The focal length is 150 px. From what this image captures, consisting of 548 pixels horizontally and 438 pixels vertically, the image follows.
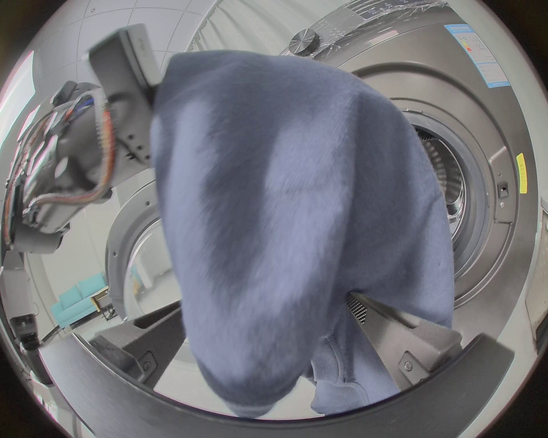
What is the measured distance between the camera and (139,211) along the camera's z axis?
0.224m

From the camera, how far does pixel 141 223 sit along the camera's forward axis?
0.743 ft

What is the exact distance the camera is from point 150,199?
0.232 m
